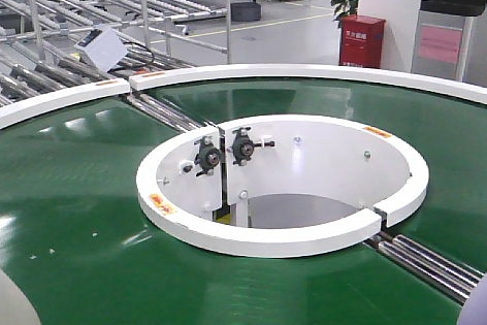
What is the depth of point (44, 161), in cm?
122.1
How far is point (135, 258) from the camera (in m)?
0.87
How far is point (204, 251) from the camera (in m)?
0.88
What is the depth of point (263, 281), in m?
0.82
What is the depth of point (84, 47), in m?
2.06
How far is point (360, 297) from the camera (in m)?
0.79
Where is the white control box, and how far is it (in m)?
(106, 46), 2.080 m
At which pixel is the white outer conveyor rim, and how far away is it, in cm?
(2, 127), 138.9 cm
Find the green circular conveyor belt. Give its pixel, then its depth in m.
(144, 322), 0.740 m
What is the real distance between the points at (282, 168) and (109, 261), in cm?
65.8
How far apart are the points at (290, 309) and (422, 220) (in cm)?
37.5
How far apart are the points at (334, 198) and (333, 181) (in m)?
0.05
